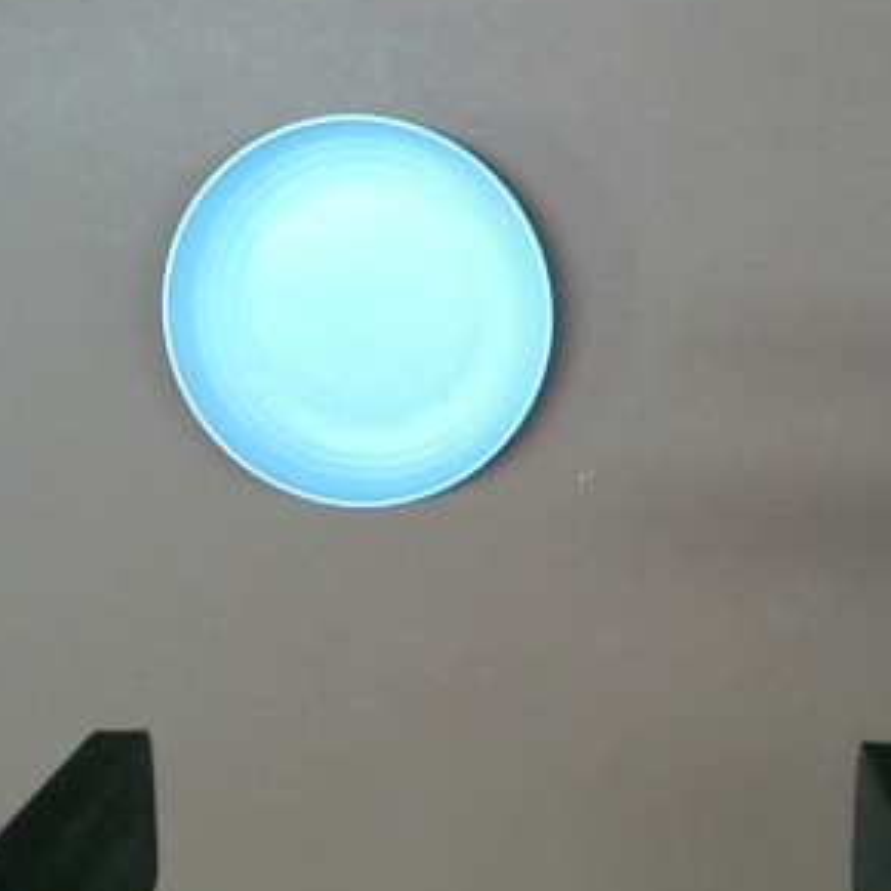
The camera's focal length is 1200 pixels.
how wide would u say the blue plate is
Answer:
20 centimeters wide.
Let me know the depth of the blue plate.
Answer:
Somewhere near 62 centimeters.
